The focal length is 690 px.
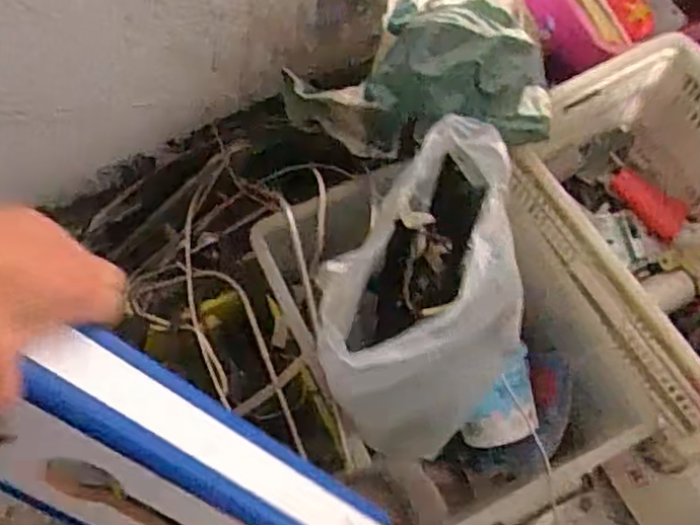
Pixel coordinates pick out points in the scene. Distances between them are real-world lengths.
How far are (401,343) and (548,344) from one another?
45.8 cm

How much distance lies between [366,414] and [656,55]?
2.238ft

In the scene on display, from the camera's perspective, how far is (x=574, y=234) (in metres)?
0.941

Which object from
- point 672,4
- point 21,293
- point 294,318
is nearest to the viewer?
point 21,293

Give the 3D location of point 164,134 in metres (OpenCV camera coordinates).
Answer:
(-0.314, -0.218, 1.178)

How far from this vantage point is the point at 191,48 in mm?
993

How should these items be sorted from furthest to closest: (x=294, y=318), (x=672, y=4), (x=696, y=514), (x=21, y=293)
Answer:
(x=672, y=4), (x=696, y=514), (x=294, y=318), (x=21, y=293)

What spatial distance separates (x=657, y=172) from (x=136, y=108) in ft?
2.794

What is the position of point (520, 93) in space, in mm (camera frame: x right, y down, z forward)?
(227, -225, 923)

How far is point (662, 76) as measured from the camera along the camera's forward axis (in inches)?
41.47

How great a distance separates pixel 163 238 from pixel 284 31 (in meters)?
0.390

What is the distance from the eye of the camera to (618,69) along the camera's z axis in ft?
3.367

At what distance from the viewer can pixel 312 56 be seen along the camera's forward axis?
1212 millimetres

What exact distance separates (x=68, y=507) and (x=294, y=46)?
903 mm

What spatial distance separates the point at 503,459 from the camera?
3.488 feet

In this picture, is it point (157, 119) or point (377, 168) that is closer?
point (377, 168)

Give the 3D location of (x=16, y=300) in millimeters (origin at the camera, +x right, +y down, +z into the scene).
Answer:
(-161, 18, 335)

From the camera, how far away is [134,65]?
0.978 m

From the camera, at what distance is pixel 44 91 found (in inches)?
38.34

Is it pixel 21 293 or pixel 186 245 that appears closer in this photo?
pixel 21 293

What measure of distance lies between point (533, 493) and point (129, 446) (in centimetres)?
61.8

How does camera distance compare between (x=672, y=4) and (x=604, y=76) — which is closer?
(x=604, y=76)

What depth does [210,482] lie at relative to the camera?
0.406 m
